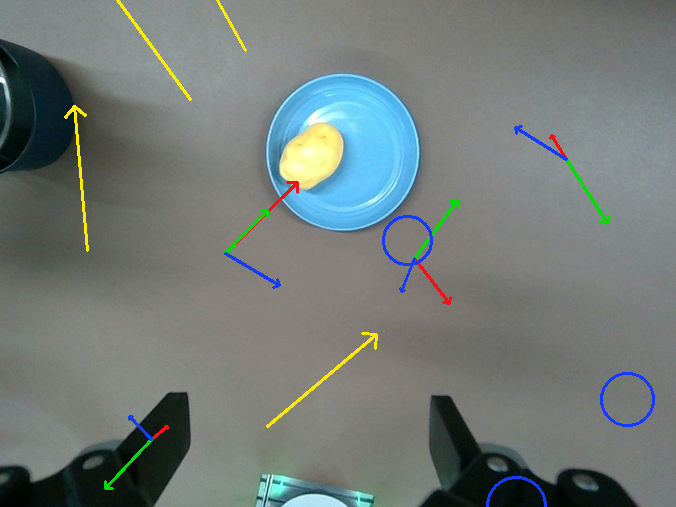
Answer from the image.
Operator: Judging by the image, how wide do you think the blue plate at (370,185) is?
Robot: Approximately 199 mm
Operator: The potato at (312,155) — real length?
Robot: Approximately 90 mm
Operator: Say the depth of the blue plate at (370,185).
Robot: Approximately 553 mm
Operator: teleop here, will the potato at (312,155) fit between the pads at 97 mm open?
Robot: Yes
